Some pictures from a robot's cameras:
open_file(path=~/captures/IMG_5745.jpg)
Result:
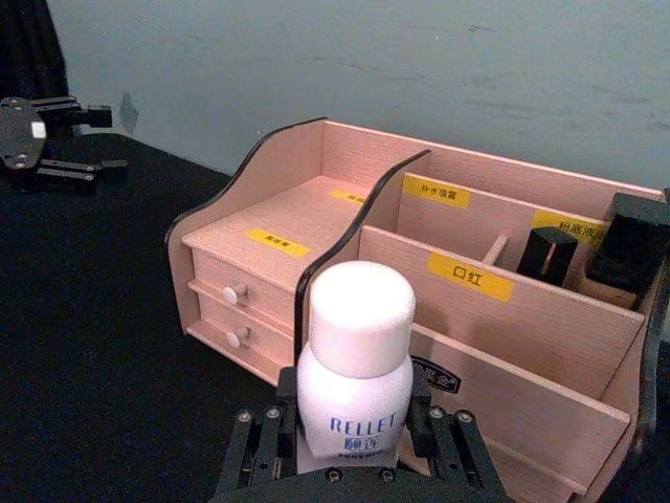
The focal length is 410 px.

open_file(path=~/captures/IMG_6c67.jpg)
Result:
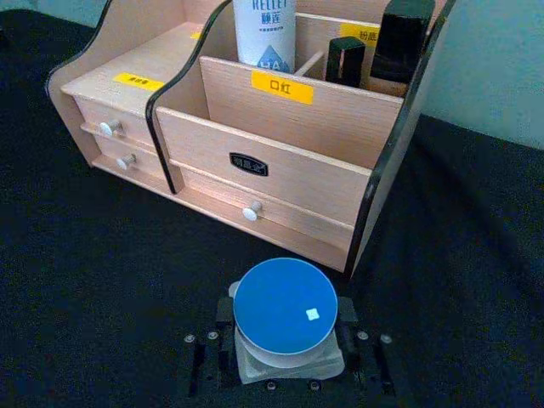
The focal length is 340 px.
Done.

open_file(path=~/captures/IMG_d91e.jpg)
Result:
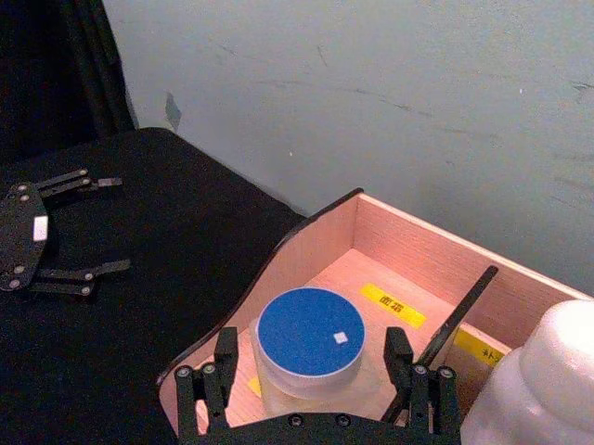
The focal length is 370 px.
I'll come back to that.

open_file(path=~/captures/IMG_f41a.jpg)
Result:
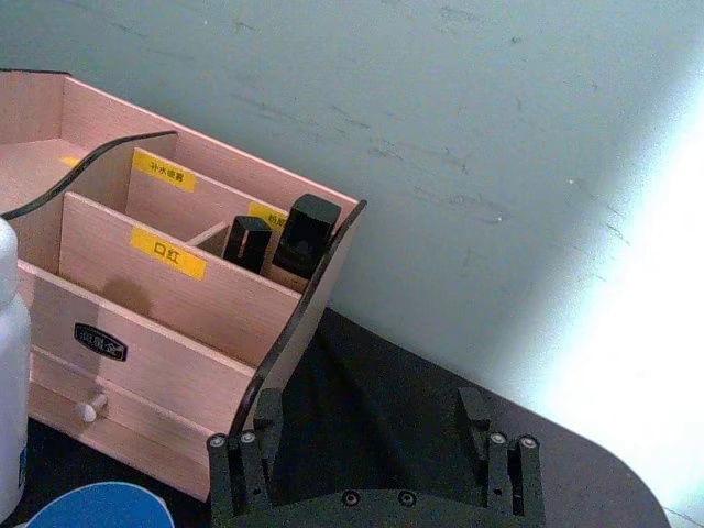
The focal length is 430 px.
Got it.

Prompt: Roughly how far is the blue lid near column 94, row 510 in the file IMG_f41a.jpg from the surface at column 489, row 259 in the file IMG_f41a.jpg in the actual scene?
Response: 33.9 centimeters

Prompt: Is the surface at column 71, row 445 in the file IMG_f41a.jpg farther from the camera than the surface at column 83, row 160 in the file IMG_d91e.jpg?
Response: No

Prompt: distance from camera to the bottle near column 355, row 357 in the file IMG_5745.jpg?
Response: 12.3 centimeters

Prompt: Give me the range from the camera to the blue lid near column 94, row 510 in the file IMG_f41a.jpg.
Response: 16.5 centimeters

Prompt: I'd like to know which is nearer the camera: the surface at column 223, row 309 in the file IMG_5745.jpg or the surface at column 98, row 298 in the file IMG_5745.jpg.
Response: The surface at column 223, row 309 in the file IMG_5745.jpg

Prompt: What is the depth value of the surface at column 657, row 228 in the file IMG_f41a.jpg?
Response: 35.0 centimeters

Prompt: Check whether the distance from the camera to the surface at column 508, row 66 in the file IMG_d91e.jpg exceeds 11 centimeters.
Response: Yes

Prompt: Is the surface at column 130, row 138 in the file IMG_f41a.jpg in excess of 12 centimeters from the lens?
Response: Yes

